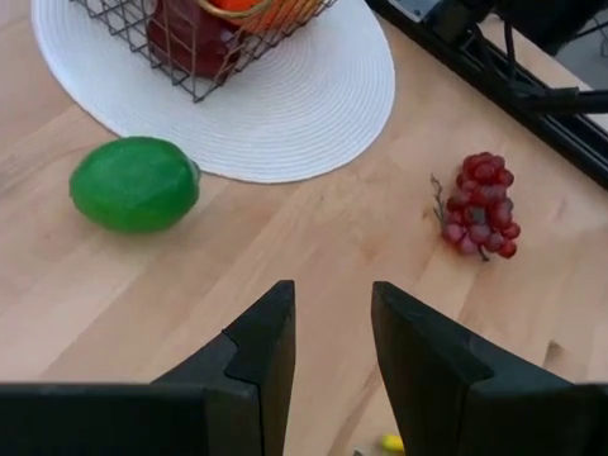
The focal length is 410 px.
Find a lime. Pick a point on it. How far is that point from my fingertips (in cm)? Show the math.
Where the fingertips would meet: pixel (332, 303), depth: about 11.0 cm
Lime: pixel (134, 179), depth: about 26.9 cm
Ahead = object depth - fingertip depth = 26.9 - 11.0 = 15.9 cm
Right of the fingertips: about -11.5 cm
Down from the fingertips: about -5.4 cm
Distance = sqrt(ahead^2 + right^2 + down^2) = sqrt(15.9^2 + (-11.5)^2 + (-5.4)^2) = 20.4 cm
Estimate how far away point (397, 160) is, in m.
0.426
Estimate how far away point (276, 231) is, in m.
0.350
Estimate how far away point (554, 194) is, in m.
0.482
